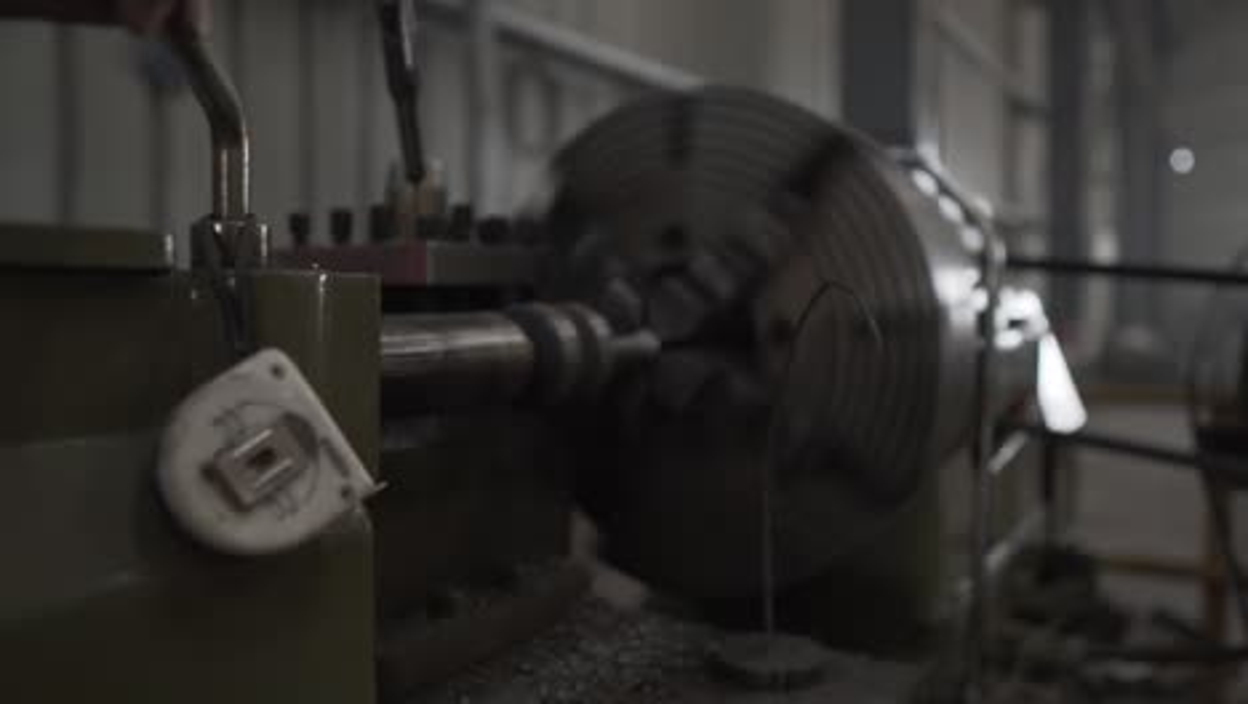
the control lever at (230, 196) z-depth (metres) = 0.842
